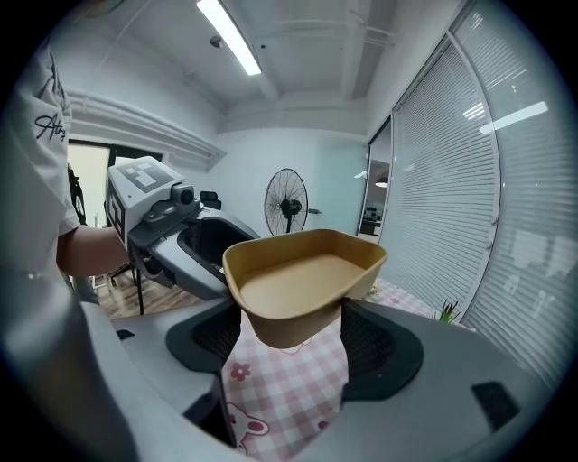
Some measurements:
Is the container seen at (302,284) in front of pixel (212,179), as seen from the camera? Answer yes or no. Yes
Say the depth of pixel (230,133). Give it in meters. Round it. 2.38 m
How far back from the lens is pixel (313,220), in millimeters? 2335 mm
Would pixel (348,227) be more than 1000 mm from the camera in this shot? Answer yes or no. Yes
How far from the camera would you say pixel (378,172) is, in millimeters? 1935 mm
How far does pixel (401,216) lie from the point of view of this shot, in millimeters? 985 mm
